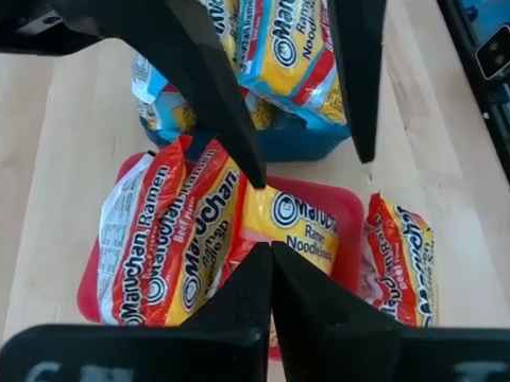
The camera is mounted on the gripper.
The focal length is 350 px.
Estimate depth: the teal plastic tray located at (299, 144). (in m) approximately 0.309 meters
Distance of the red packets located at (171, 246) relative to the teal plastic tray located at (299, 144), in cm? approximately 16.1 centimeters
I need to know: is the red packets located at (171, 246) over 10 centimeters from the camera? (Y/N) Y
